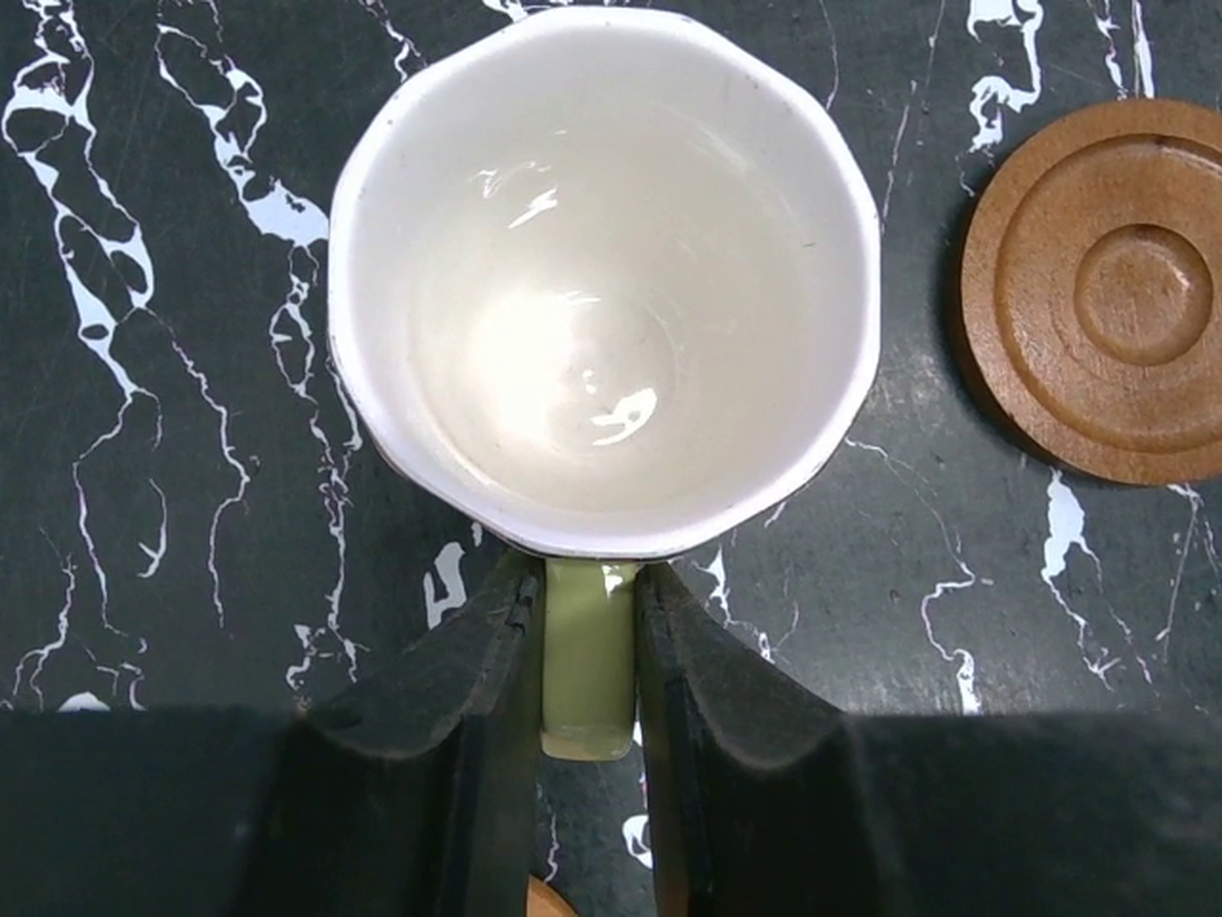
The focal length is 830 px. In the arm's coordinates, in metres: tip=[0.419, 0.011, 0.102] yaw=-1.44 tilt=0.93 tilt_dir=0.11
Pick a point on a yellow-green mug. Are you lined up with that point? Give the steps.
Yellow-green mug: pixel (608, 237)
Where the gripper would land if lowered straight down: (588, 564)
Error right in the picture ≈ 0.003 m
Error up in the picture ≈ 0.056 m
Picture right, in the arm's axes = (cos(yaw), sin(yaw)) = (cos(-1.44), sin(-1.44)) = (0.130, -0.991)
Picture up, in the arm's axes = (-sin(yaw), cos(yaw)) = (0.991, 0.130)
Move = error right · picture right + error up · picture up = 0.003 · (0.130, -0.991) + 0.056 · (0.991, 0.130) = (0.056, 0.004) m
Target = tip + move = (0.419, 0.011) + (0.056, 0.004) = (0.475, 0.015) m
Distance to move = √(0.056² + 0.004²) = 0.056 m
Lined up (within 0.02 m)? 0.056 ≥ 0.02, so no
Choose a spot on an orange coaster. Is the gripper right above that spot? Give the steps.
Orange coaster: pixel (1154, 268)
Where the gripper would land if lowered straight down: (588, 564)
Error right in the picture ≈ 0.165 m
Error up in the picture ≈ 0.080 m
Picture right, in the arm's axes = (cos(yaw), sin(yaw)) = (cos(-1.44), sin(-1.44)) = (0.130, -0.991)
Picture up, in the arm's axes = (-sin(yaw), cos(yaw)) = (0.991, 0.130)
Move = error right · picture right + error up · picture up = 0.165 · (0.130, -0.991) + 0.080 · (0.991, 0.130) = (0.101, -0.153) m
Target = tip + move = (0.419, 0.011) + (0.101, -0.153) = (0.520, -0.142) m
Distance to move = √(0.101² + (-0.153)²) = 0.183 m
Lined up (within 0.02 m)? 0.183 ≥ 0.02, so no
